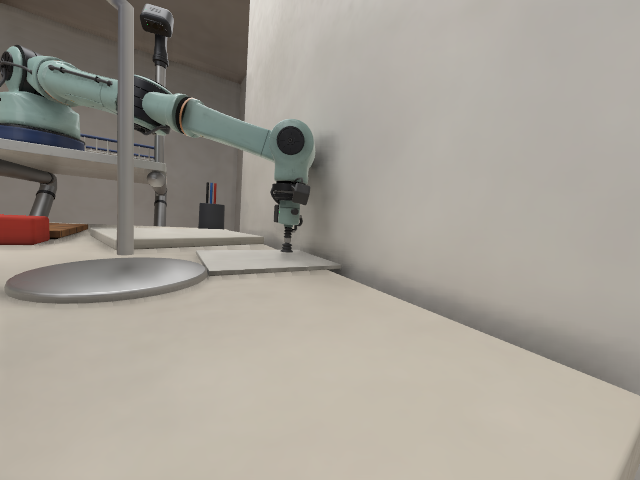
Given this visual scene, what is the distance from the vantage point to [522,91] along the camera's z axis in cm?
22.9

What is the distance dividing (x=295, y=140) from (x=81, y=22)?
157.30 inches

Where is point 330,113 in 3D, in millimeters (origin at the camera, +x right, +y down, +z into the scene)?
(21, -257, 502)

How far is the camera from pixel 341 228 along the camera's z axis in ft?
1.522

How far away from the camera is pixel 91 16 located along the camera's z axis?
2.553 metres

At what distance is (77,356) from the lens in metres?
0.141

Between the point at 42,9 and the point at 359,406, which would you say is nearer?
the point at 359,406

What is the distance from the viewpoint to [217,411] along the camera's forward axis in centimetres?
11.0

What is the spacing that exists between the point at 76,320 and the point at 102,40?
428.0 cm

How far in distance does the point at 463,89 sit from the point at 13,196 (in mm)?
4197

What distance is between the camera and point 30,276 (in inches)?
9.52

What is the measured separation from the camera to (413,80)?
332mm

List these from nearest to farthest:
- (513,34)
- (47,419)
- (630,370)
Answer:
(47,419) → (630,370) → (513,34)

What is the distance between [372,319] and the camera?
22.7 cm

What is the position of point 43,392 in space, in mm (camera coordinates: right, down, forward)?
(-127, 70, 114)

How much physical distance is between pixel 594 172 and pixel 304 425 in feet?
0.877

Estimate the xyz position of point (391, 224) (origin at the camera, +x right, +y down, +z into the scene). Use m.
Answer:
(0.104, -0.023, 0.361)

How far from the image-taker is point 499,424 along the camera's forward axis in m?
0.115

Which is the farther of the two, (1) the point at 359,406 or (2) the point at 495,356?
(2) the point at 495,356

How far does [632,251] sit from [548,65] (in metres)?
0.165

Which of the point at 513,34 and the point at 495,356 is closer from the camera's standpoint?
the point at 495,356

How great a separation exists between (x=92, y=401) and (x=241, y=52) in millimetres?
3754

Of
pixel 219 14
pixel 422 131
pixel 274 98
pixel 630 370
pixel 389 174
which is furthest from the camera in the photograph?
pixel 219 14
